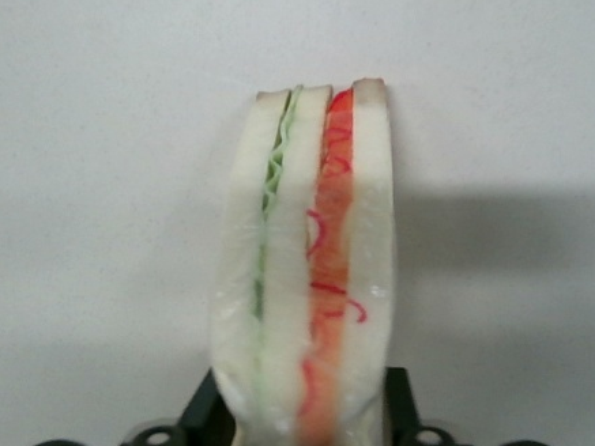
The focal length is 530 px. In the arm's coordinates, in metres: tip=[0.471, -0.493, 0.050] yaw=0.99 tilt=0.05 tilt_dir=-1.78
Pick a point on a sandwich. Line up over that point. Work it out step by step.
Sandwich: at (307, 297)
Spot straight below the gripper: (310, 392)
Gap right in the picture ≈ 0.003 m
Gap up in the picture ≈ 0.039 m
Picture right, in the arm's axes = (cos(yaw), sin(yaw)) = (cos(0.99), sin(0.99)) = (0.549, 0.836)
Picture up, in the arm's axes = (-sin(yaw), cos(yaw)) = (-0.836, 0.549)
Move = gap right × picture right + gap up × picture up = 0.003 × (0.549, 0.836) + 0.039 × (-0.836, 0.549) = (-0.031, 0.024) m
New position = tip + move = (0.471, -0.493) + (-0.031, 0.024) = (0.440, -0.469) m
Length of the move = √((-0.031)² + 0.024²) = 0.039 m
Already lined up (within 0.02 m)? 0.039 ≥ 0.02, so no
